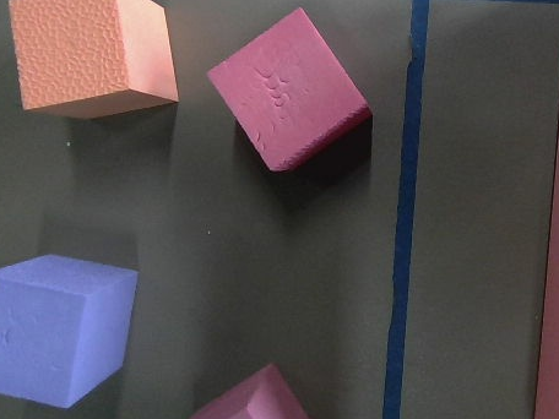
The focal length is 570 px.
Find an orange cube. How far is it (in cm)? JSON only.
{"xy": [92, 41], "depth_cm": 29.5}
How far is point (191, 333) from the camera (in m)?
0.347
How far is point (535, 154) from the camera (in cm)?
33.4
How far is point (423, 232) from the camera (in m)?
0.338
